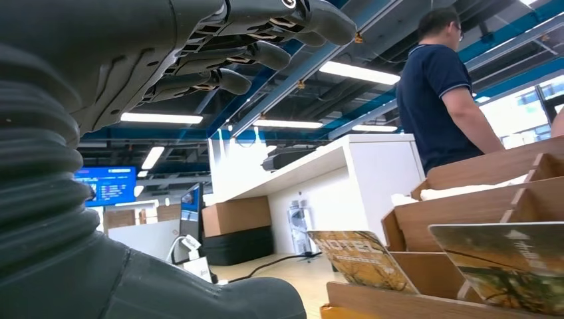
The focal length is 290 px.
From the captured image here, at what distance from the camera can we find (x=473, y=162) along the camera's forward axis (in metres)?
0.244

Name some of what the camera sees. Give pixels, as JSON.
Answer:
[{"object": "hotel key card", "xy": [362, 260]}, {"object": "box", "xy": [479, 200]}]
